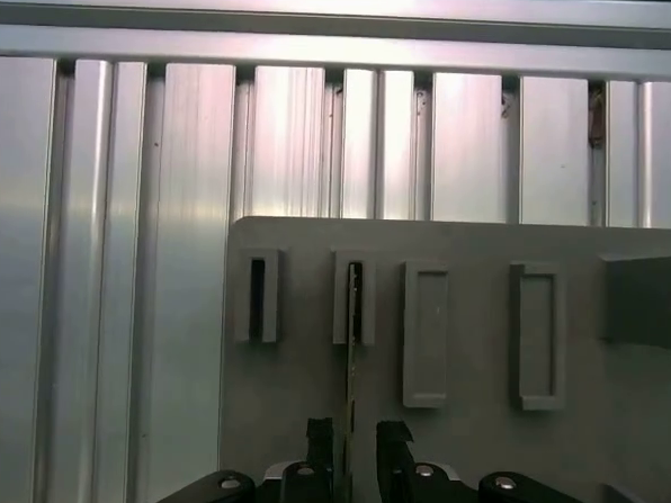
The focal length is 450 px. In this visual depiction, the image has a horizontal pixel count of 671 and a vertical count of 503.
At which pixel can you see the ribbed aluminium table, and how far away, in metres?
(101, 268), 0.192 metres

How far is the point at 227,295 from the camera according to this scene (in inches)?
7.38

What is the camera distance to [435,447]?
0.604ft

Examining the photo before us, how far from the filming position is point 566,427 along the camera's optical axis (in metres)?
0.187

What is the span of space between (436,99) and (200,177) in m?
0.110

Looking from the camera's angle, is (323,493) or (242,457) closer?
(323,493)

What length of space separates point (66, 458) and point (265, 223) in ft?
0.436

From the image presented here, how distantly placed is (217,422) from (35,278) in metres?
0.101

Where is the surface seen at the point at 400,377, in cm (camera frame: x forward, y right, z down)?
(18.4, 2.7, 5.2)

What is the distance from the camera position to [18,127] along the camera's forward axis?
7.60 inches

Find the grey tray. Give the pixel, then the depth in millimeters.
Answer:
(461, 459), 184 millimeters

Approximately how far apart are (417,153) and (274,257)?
0.083m

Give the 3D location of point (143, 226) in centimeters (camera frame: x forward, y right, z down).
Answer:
(19.5, -8.5, -1.1)

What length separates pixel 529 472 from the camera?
18.5 cm

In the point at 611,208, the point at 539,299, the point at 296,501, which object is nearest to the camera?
the point at 296,501

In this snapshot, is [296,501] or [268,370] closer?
[296,501]

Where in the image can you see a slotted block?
[339,306]

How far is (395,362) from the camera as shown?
0.185 meters

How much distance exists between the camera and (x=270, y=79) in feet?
0.654

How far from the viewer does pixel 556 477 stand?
18.5cm
